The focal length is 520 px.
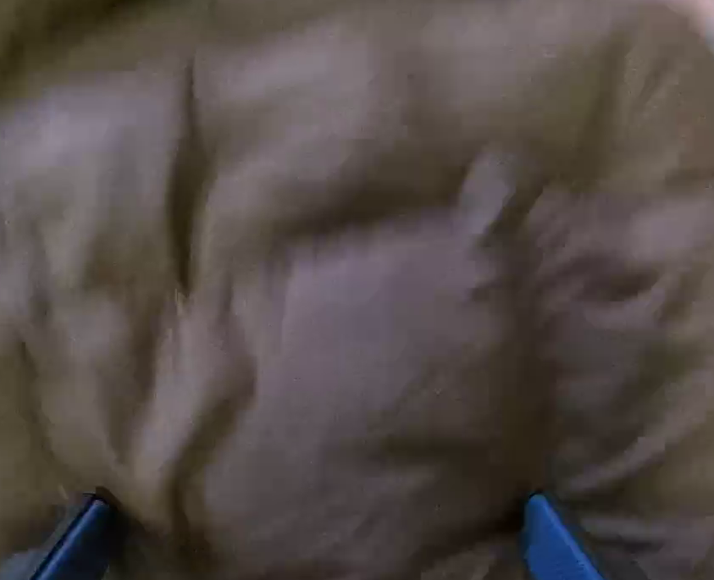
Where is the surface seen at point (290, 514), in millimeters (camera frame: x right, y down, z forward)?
(-14, 49, 106)

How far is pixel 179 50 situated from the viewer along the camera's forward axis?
0.158 m

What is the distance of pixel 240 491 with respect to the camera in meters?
0.107

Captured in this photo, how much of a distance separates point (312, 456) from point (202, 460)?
2.5 cm

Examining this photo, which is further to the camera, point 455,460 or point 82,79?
point 82,79

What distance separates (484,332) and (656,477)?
61 mm

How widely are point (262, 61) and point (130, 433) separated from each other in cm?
11.4

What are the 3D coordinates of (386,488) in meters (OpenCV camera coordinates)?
(0.007, 0.042, 0.107)

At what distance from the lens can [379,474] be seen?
4.21 inches

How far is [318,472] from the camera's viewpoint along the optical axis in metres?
0.107

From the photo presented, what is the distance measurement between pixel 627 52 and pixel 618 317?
98mm

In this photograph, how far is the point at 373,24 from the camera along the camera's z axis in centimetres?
15.6

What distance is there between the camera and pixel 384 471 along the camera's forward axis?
0.107 metres

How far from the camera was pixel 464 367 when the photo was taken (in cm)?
11.2

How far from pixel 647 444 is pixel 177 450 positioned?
0.374 ft

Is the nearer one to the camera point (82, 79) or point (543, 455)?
point (543, 455)

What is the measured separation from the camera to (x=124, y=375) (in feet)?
0.369

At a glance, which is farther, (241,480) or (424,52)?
(424,52)

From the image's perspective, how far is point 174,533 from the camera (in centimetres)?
10.7

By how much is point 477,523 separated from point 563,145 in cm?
10.5

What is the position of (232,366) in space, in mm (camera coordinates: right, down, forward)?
(-27, 16, 111)
